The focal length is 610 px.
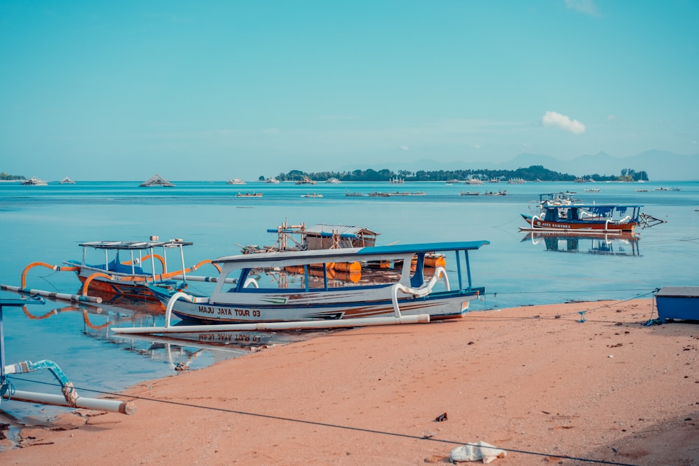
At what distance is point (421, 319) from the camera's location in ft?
49.6

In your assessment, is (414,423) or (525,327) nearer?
(414,423)

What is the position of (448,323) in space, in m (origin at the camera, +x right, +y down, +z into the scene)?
(2.50, 2.28, 15.41)

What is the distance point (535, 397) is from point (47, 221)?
217 feet

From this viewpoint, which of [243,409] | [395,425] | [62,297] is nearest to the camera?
[395,425]

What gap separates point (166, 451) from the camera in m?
7.61

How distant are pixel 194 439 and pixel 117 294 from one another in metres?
17.4

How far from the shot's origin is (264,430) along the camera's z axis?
8133 mm

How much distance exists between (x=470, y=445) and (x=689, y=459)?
2078 millimetres

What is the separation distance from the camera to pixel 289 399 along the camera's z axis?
962 centimetres

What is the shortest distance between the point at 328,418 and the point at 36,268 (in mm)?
28952

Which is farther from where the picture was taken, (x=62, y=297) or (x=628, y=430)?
(x=62, y=297)

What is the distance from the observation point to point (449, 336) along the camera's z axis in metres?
13.4

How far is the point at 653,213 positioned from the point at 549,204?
27.9 meters

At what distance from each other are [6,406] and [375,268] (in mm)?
18558

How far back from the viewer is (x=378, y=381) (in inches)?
398

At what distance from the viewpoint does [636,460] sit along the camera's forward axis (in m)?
6.02

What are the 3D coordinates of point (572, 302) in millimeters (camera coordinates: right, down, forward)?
(6988, 2165, 19094)

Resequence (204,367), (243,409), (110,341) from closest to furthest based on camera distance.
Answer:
(243,409)
(204,367)
(110,341)

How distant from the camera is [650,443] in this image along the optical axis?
6352 millimetres

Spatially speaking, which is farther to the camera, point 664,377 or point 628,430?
point 664,377

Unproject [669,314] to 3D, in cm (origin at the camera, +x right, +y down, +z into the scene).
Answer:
(635, 162, 1212)

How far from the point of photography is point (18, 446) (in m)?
8.74
